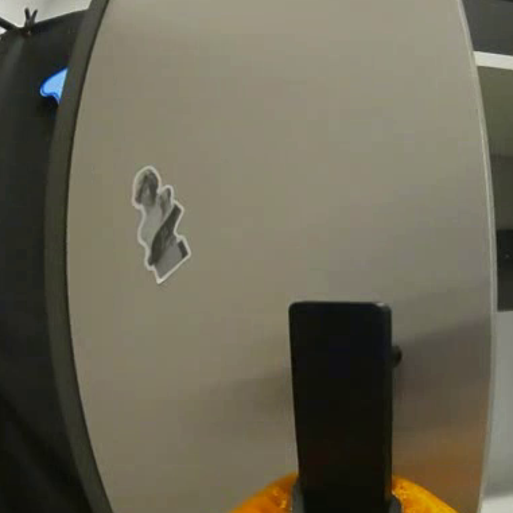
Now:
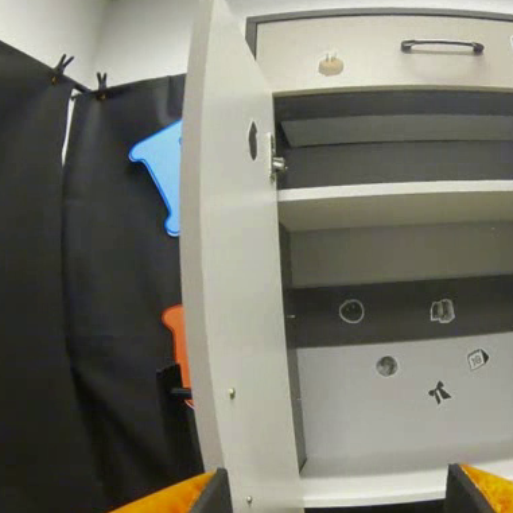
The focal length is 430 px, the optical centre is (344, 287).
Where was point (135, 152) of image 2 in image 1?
[46, 87]
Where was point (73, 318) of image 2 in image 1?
out of view
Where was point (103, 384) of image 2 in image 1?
out of view
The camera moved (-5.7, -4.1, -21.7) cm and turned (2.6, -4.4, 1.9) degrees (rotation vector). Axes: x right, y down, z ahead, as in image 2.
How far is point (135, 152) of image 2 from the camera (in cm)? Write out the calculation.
Same point in image 1: (46, 87)
Lens distortion: too large to triangulate
Depth ≈ 91.1 cm
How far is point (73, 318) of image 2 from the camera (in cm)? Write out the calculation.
Same point in image 1: out of view, so can't triangulate
Depth ≈ 86.8 cm
